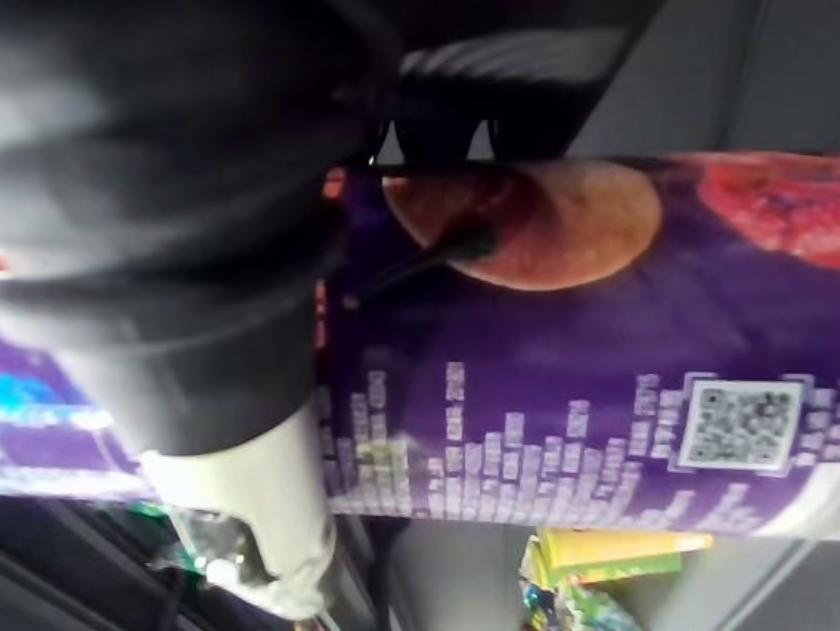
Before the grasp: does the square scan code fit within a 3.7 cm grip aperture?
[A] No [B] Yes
[B] Yes
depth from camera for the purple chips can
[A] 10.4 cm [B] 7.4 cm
[B] 7.4 cm
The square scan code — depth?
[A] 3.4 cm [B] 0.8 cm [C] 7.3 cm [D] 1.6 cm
[C] 7.3 cm
